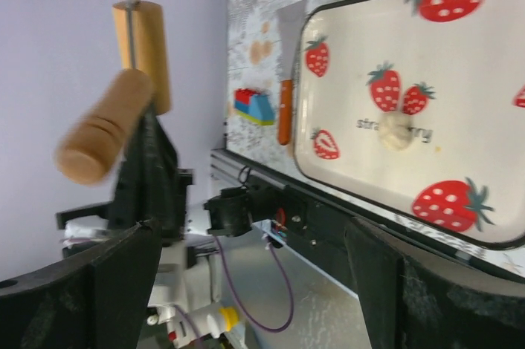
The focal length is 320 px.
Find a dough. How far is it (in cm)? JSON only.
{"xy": [395, 135], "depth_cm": 38.3}
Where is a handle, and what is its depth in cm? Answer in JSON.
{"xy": [91, 146], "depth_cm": 16.3}
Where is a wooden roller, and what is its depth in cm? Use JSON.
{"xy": [148, 22], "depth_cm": 25.8}
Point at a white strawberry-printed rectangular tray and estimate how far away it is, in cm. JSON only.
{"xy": [432, 102], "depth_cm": 36.8}
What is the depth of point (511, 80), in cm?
30.2
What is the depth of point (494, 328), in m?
0.056
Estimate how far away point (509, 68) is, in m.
0.302
